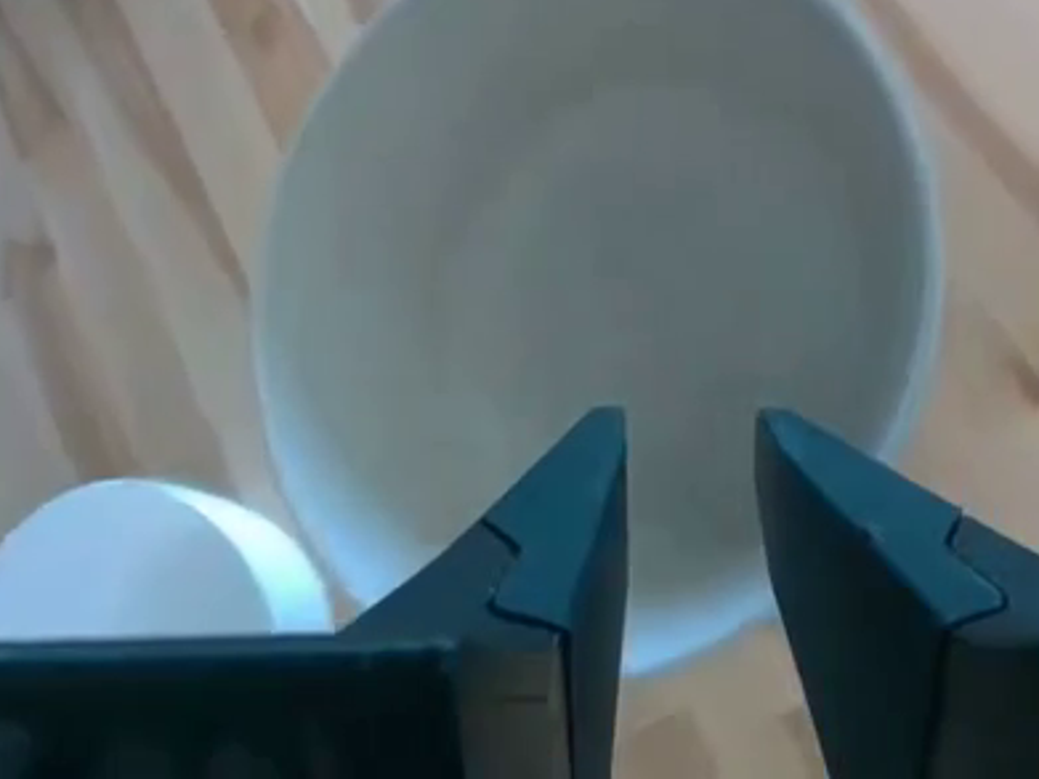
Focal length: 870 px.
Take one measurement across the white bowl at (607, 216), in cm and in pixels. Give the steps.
Physical size ≈ 16.4 cm
Edge pixels: (277, 189), (930, 359)
Size in the image = √((930 - 277)² + (359 - 189)²) = 675 px
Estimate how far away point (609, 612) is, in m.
0.082
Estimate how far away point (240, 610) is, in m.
0.372
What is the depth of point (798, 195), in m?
0.234
